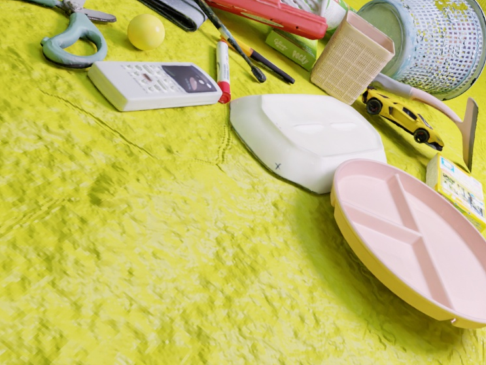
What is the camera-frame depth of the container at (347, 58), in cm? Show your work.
Opposite edges: (374, 26), (327, 93)
Physical span parallel to the image plane ≈ 12.7 cm
Apparent span = sqrt((374 - 327)^2 + (93 - 26)^2) = 82 px
Focal length ≈ 600 px
Distance from the camera = focal length * physical span / apparent span = 600 * 12.7 / 82 = 92.9 cm
